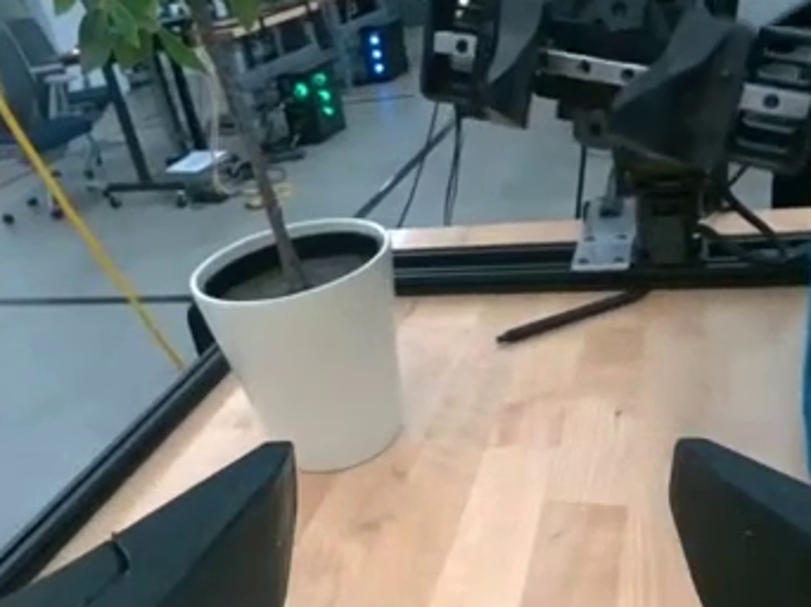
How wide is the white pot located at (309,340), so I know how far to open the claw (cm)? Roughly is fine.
11
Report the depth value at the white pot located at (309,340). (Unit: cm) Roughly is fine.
46
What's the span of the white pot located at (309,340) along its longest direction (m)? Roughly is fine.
0.17
